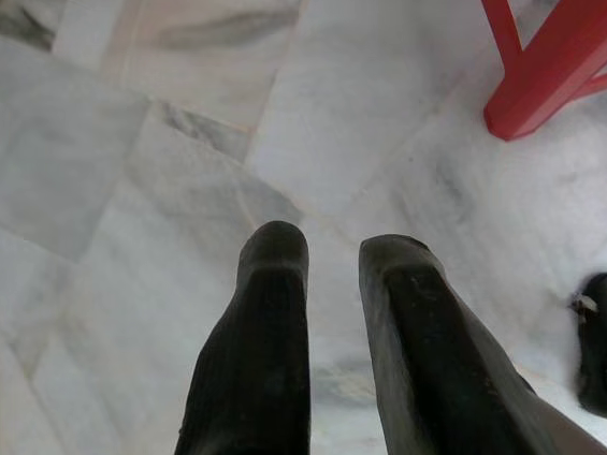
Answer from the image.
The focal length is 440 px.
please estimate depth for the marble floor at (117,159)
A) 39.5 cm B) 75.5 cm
B
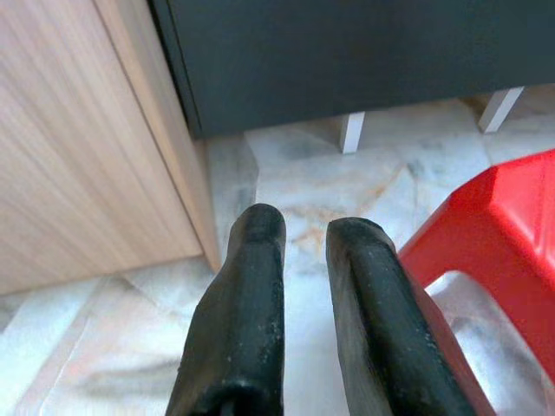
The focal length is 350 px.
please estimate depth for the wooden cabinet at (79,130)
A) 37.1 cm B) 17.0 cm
A
